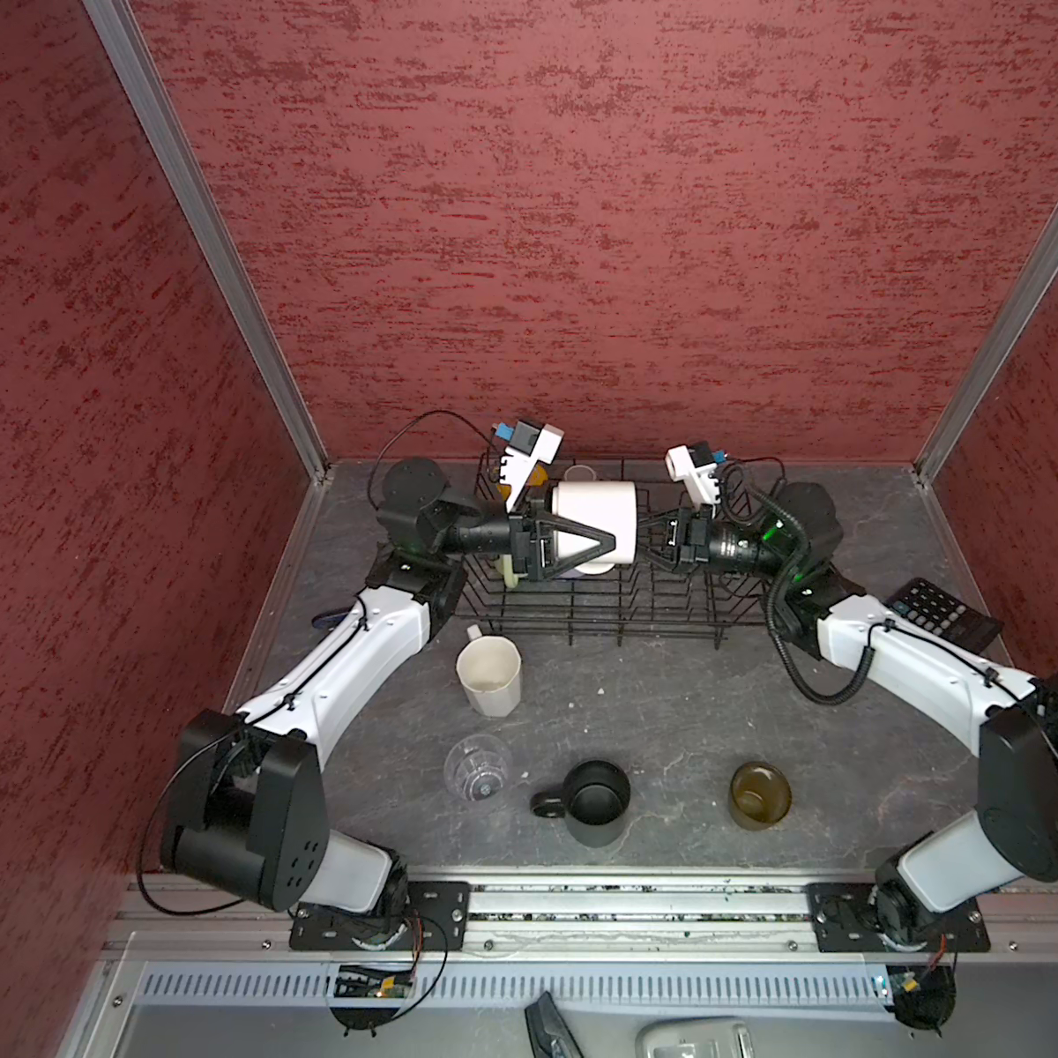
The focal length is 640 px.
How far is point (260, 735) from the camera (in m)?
0.452
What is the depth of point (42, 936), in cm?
65.0
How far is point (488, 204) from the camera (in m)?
0.883
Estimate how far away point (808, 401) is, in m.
1.162
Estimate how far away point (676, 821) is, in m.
0.829
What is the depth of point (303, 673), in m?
0.495
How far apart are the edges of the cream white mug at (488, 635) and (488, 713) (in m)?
0.104
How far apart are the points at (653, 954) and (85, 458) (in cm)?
84.7
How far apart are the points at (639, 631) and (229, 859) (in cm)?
65.9
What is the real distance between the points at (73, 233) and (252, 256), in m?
0.291
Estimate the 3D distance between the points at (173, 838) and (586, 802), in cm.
50.4
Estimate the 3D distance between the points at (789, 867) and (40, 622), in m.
0.883
